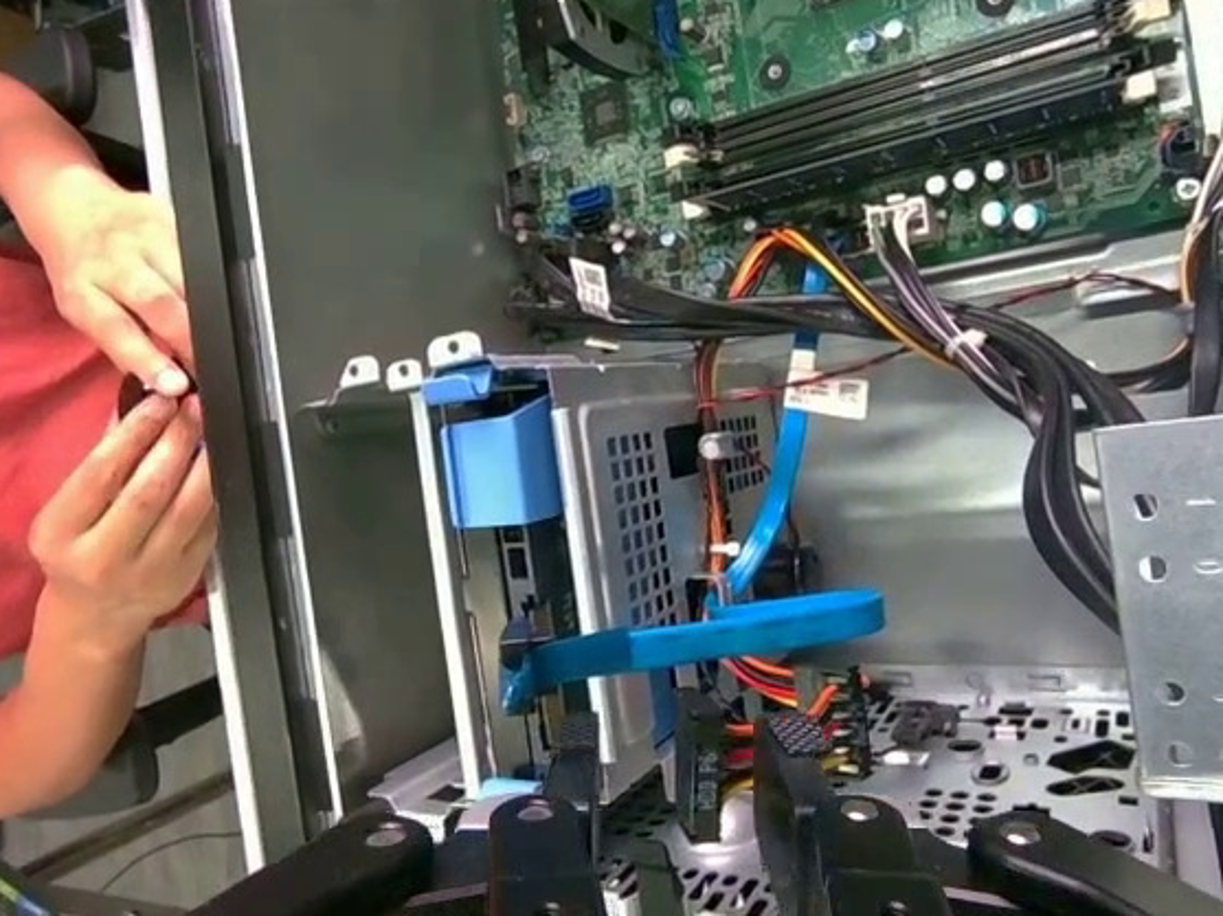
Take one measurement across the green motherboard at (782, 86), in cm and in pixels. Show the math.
Real size: about 25.3 cm
Edges: (506, 86), (1191, 86)
Size in the image = 1191 - 506 = 685 px
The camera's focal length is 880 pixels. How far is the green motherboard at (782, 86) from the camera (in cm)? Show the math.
Depth = focal length * real size / size in the image = 880 * 25.3 / 685 = 32.5 cm
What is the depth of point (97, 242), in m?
0.478
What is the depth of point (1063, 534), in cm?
18.2
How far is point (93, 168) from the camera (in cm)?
56.1
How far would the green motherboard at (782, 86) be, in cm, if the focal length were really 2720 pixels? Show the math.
Depth = focal length * real size / size in the image = 2720 * 25.3 / 685 = 100.5 cm
